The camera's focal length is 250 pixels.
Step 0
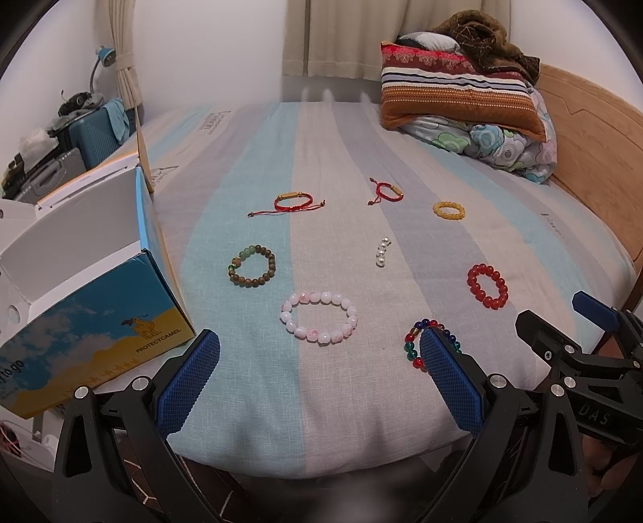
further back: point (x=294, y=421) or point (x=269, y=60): point (x=269, y=60)
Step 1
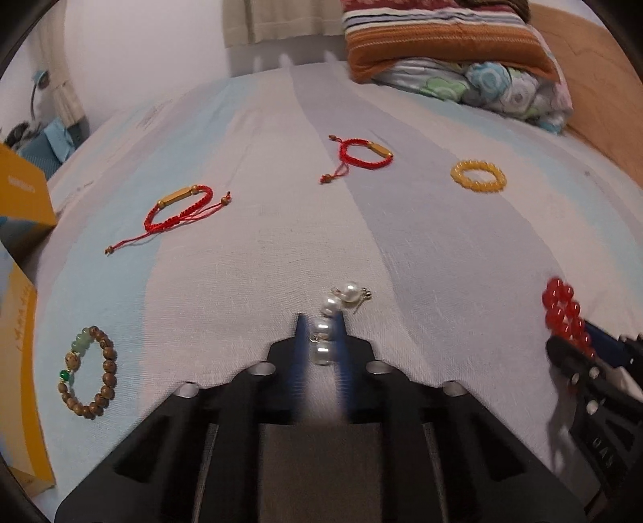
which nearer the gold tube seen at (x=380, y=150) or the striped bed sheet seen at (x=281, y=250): the striped bed sheet
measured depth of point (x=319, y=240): 14.7 centimetres
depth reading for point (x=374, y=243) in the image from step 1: 14.3 centimetres
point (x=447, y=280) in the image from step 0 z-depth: 29.7 centimetres
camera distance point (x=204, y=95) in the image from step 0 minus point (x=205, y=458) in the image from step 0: 81.6 centimetres
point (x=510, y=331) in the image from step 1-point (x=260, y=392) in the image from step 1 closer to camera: point (x=260, y=392) in the image from step 1
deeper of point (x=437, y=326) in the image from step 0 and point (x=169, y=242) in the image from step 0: point (x=169, y=242) in the image from step 0
